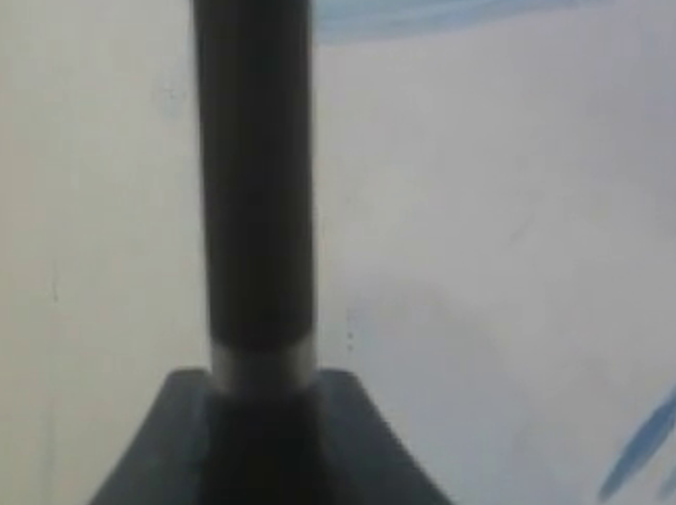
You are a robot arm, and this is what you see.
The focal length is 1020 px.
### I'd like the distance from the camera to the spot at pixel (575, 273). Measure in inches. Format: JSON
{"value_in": 7.0}

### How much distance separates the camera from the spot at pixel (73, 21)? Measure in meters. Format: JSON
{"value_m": 0.313}

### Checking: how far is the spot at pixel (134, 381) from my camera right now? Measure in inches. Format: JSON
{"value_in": 11.4}

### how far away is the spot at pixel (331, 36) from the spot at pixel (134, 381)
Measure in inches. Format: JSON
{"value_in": 4.8}

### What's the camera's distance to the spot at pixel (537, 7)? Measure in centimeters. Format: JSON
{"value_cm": 18.1}

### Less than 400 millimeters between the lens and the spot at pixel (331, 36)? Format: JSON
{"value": true}

